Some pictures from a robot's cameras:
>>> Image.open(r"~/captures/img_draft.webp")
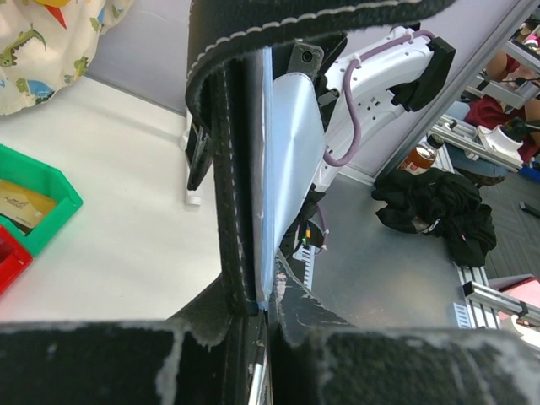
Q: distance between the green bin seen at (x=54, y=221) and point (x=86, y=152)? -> 0.197 meters
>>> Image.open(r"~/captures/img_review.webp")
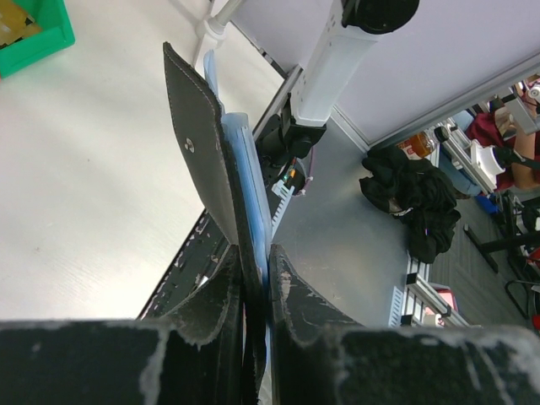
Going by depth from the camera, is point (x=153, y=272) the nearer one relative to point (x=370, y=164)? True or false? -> true
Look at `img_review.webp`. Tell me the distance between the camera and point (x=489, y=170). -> 1.429 meters
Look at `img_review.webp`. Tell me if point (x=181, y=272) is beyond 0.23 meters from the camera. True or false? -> true
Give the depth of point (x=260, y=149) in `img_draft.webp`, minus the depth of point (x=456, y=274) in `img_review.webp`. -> -2.997 meters
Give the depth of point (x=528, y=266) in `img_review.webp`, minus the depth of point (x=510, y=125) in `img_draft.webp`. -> 2.721 meters
